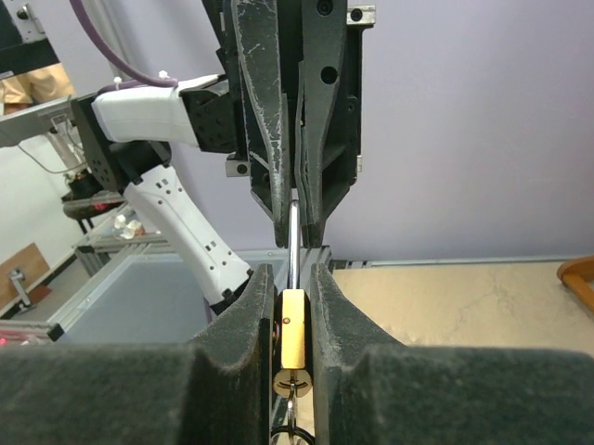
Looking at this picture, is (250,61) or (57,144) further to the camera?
(57,144)

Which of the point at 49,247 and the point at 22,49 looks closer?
the point at 22,49

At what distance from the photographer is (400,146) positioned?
0.691 meters

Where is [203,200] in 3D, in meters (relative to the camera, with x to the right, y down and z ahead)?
(-0.203, -0.048, 0.882)

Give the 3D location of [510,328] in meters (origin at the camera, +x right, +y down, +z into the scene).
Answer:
(0.302, 0.151, 0.565)

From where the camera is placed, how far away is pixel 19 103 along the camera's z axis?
4.274ft

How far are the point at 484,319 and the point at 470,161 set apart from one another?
0.258 metres

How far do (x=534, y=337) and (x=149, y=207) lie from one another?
54.4 cm

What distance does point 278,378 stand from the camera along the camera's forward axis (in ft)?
0.380

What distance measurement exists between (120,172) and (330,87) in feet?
1.285

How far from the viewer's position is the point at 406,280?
2.338 ft

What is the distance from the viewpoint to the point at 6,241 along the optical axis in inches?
99.22

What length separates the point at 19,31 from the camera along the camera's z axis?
1028 millimetres

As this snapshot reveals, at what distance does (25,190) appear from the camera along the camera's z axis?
8.689 ft

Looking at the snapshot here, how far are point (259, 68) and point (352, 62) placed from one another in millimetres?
60

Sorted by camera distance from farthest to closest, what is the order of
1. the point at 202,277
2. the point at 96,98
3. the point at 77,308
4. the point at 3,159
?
1. the point at 3,159
2. the point at 77,308
3. the point at 202,277
4. the point at 96,98

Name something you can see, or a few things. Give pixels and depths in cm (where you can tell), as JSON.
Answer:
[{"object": "padlock", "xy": [293, 338], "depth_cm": 11.9}, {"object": "small dark ring", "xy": [290, 434]}, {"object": "slim silvery stem", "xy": [293, 232], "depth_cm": 15.5}]

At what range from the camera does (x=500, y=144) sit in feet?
2.106
